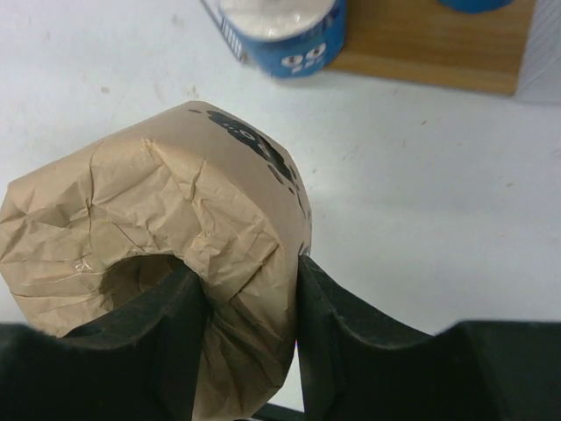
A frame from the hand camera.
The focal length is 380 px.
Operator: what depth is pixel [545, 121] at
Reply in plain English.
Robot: It's roughly 39.8 cm from the lens.
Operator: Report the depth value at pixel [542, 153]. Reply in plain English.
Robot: 39.8 cm or so.
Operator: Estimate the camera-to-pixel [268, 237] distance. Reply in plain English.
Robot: The camera is 11.2 cm from pixel [268, 237].
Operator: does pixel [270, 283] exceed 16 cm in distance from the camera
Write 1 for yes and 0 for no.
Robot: 0
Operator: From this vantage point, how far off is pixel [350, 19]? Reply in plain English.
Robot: 42.1 cm or so.
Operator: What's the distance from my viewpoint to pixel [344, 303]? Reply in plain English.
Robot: 9.2 cm.
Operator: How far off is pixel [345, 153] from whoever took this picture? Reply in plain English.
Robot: 43.1 cm, roughly.
